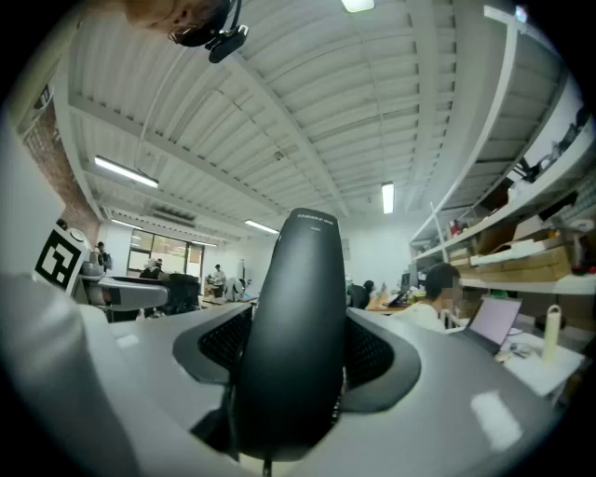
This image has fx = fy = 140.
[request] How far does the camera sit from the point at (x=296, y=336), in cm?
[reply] approximately 7.5 cm
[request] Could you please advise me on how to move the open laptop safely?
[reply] Close the lid gently, then lift it by its base with both hands.
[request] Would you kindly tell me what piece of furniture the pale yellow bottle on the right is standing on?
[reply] A white table.
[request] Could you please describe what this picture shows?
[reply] A fisheye view of a busy workshop or office with a white beamed ceiling, showing a large black object in the foreground, people in the background, and an open laptop and loaded shelves on the right.
